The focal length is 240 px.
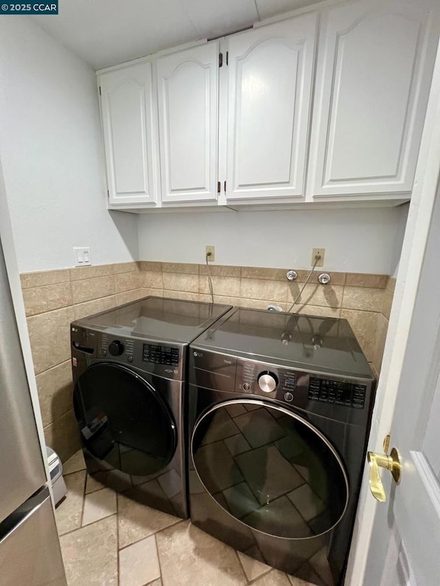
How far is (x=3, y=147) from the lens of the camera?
1.11m

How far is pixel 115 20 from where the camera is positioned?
1134mm

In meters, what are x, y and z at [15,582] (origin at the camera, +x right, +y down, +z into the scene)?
(-0.44, 0.63, 0.53)

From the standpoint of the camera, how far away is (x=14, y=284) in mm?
479

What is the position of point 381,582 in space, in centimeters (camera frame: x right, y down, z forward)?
(35, 63, 53)

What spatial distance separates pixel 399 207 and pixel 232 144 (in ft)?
3.03

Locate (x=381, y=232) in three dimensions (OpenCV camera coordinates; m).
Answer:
(0.88, -0.33, 1.33)

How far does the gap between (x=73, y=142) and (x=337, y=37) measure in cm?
140

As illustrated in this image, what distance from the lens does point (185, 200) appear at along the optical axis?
4.57 ft

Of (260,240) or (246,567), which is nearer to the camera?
(246,567)

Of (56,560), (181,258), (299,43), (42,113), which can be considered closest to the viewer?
(56,560)

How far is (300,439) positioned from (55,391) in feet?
4.51

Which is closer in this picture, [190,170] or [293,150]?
[293,150]

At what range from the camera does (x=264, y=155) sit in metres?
1.19

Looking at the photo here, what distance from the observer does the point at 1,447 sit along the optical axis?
468mm

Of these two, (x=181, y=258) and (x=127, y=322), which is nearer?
(x=127, y=322)

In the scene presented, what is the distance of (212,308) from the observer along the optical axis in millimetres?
1611

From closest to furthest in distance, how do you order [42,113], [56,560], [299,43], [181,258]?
[56,560] → [299,43] → [42,113] → [181,258]

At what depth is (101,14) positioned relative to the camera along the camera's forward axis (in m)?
1.10

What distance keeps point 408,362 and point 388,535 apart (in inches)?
14.9

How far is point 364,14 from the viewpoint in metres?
0.96

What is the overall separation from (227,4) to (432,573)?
179 centimetres

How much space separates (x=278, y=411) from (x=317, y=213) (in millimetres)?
1111
